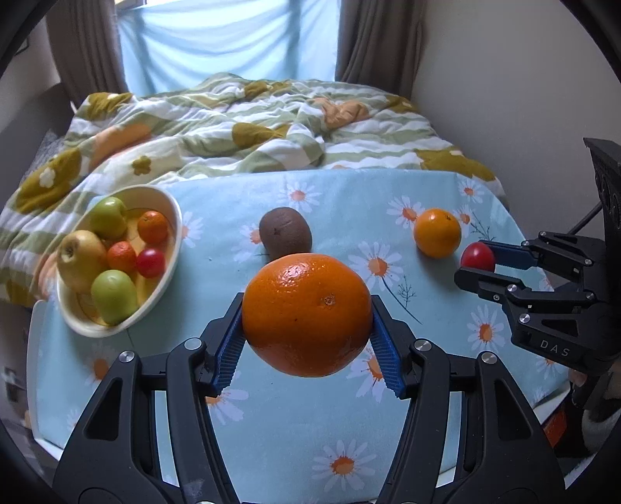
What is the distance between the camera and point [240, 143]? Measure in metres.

0.641

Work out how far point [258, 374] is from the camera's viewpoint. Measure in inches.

7.0

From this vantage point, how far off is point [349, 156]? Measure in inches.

26.1

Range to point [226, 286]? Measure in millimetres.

223

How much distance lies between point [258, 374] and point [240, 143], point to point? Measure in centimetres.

62.5

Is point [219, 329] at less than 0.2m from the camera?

yep

